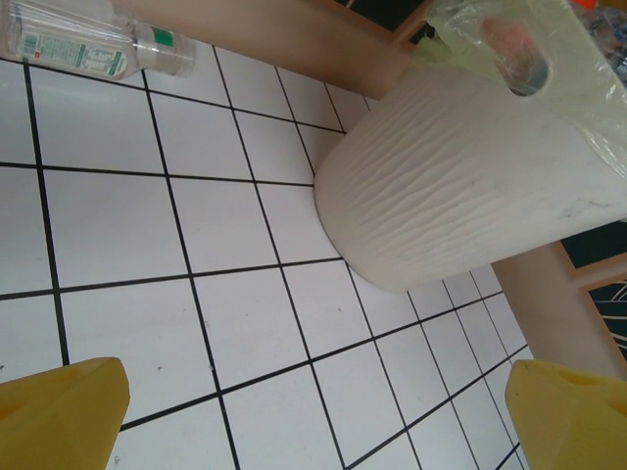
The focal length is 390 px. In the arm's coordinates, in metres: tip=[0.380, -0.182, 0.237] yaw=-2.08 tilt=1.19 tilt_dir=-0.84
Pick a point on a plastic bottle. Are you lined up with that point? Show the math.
Plastic bottle: pixel (85, 38)
Where the gripper would land if lowered straight down: (89, 453)
Offset right in the image ≈ -0.106 m
Offset up in the image ≈ 0.291 m
Image right, in the arm's axes = (cos(yaw), sin(yaw)) = (cos(-2.08), sin(-2.08)) = (-0.487, -0.873)
Image up, in the arm's axes = (-sin(yaw), cos(yaw)) = (0.873, -0.487)
Move = offset right * image right + offset up * image up = -0.106 * (-0.487, -0.873) + 0.291 * (0.873, -0.487) = (0.306, -0.049) m
Target = tip + move = (0.380, -0.182) + (0.306, -0.049) = (0.686, -0.231) m
Length of the move = sqrt(0.306^2 + (-0.049)^2) = 0.310 m
Lined up (within 0.02 m)? 0.310 >= 0.02, so no
